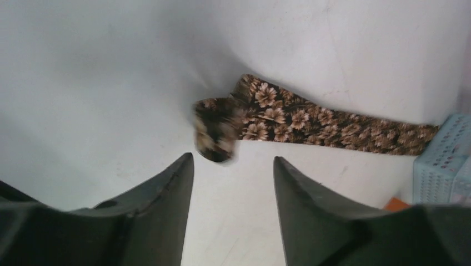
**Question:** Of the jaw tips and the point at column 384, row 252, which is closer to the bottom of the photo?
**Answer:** The point at column 384, row 252

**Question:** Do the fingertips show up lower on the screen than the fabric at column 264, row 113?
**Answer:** Yep

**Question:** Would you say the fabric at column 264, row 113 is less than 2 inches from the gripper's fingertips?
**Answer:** Nope

